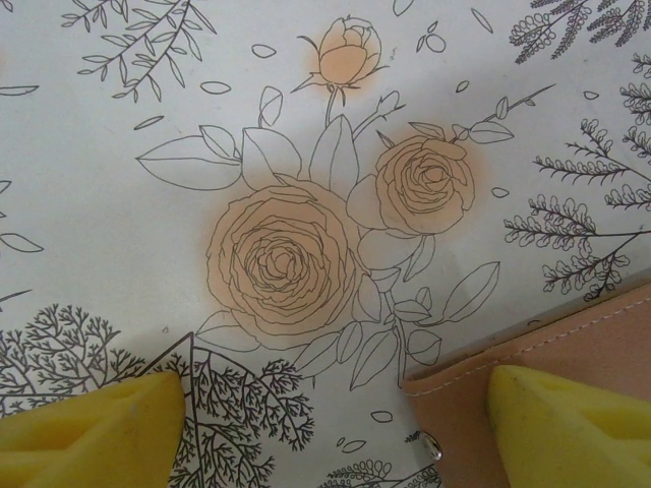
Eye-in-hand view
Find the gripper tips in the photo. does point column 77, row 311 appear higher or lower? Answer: higher
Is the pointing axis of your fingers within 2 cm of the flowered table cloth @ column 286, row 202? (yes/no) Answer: no
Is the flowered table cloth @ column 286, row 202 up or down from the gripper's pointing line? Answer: up
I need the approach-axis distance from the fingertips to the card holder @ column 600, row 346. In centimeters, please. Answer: 0.5 cm
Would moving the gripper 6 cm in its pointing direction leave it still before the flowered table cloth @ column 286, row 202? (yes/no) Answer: no
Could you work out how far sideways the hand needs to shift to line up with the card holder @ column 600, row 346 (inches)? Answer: right 2.5 in
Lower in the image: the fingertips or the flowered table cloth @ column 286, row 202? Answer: the fingertips
